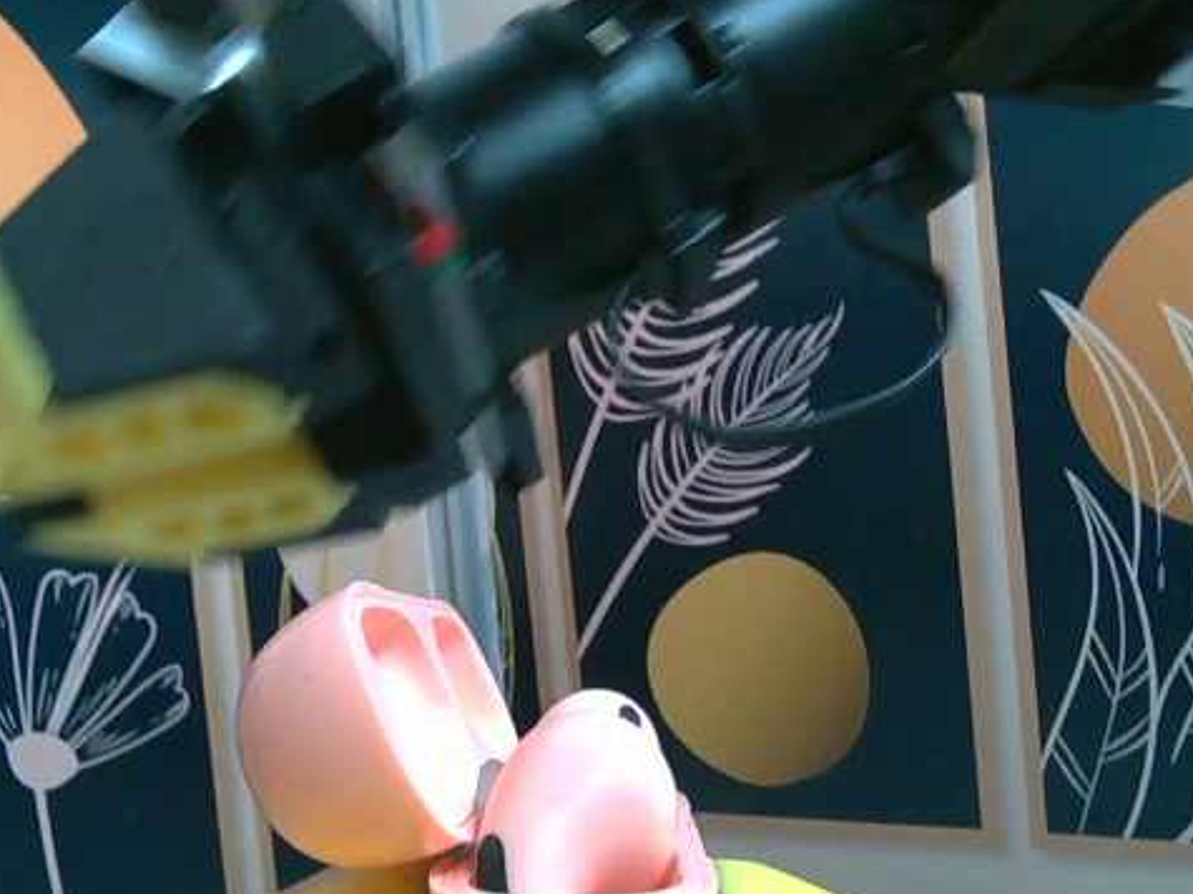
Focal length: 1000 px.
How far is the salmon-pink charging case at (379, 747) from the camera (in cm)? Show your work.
Actual size ≈ 2.1 cm
Opposite edges: (310, 608), (434, 856)
Apparent size = √((434 − 310)² + (856 − 608)²) = 277 px
Distance = focal length × actual size / apparent size = 1000 × 2.1 / 277 = 7.6 cm
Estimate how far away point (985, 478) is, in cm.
67.4
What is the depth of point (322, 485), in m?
0.188
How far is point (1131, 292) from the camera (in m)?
0.623
